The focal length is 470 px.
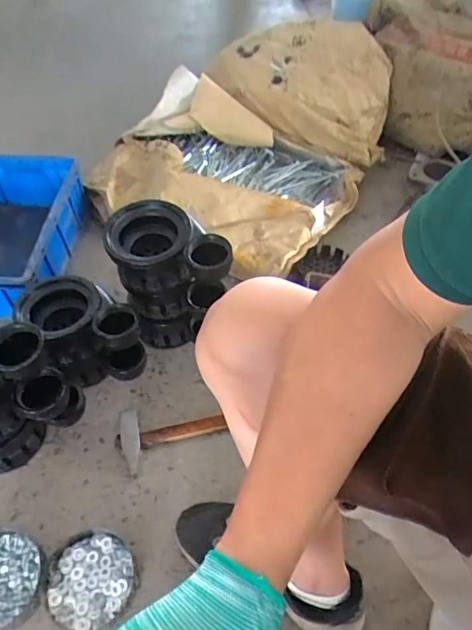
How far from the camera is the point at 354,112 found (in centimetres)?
120.8

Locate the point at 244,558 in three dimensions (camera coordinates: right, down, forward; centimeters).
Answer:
(0.5, 14.1, 27.3)

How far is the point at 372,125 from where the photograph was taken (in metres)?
1.221

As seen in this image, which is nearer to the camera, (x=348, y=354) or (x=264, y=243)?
(x=348, y=354)

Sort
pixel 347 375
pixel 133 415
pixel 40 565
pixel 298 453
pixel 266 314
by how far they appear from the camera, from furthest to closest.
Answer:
1. pixel 133 415
2. pixel 40 565
3. pixel 266 314
4. pixel 347 375
5. pixel 298 453

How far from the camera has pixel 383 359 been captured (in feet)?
1.131

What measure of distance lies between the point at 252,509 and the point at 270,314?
0.595 feet

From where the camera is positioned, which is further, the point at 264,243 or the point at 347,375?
the point at 264,243

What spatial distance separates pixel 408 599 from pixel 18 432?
2.117ft

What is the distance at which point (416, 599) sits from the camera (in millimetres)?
693

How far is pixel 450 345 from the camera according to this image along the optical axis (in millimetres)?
407

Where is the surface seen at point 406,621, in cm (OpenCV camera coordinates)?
(24.5, 44.0, 67.5)

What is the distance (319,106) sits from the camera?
46.69 inches

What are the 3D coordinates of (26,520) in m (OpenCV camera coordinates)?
(-0.335, 0.328, 0.752)

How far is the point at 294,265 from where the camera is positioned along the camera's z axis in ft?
3.353

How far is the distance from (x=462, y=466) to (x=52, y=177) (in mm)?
1082

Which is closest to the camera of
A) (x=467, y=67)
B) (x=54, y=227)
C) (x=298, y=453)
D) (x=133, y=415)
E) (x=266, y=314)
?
(x=298, y=453)

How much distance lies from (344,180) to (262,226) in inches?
11.24

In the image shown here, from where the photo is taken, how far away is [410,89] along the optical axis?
1.246m

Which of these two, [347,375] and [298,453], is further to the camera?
[347,375]

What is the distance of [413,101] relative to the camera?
124.2cm

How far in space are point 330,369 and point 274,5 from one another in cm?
224.3

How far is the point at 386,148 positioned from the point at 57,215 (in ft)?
2.828
